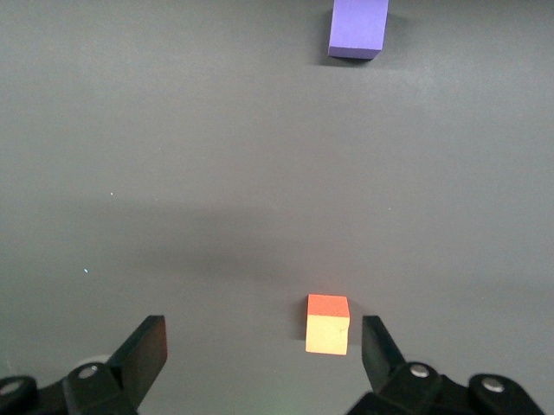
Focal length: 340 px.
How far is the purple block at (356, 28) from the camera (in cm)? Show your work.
True size ≈ 6.1 cm
Endpoints: (331, 26), (384, 31)
Apparent size = sqrt((384 - 331)^2 + (31 - 26)^2) = 53 px
Distance = focal length * true size / apparent size = 340 * 6.1 / 53 = 39.1 cm
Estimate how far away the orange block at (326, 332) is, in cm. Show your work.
True size ≈ 8.5 cm
Endpoints: (325, 354), (329, 295)
Apparent size = sqrt((329 - 325)^2 + (354 - 295)^2) = 59 px
Distance = focal length * true size / apparent size = 340 * 8.5 / 59 = 49.0 cm
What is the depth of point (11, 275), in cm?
58.5
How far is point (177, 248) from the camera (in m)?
0.538
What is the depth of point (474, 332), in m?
0.517
